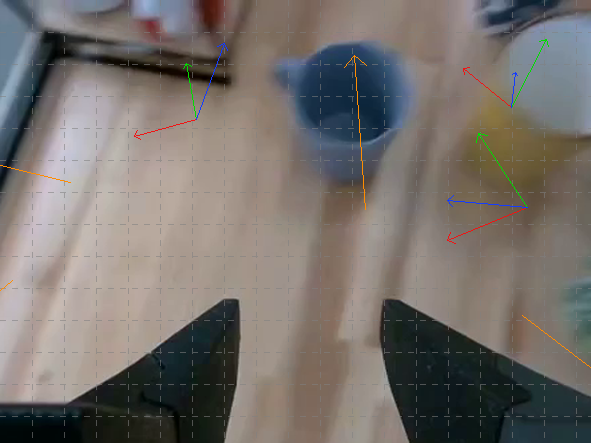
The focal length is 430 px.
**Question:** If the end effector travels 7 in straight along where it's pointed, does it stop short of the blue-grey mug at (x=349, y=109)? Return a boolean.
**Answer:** True

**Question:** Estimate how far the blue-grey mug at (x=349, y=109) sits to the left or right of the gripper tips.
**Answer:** 2.2 in to the right

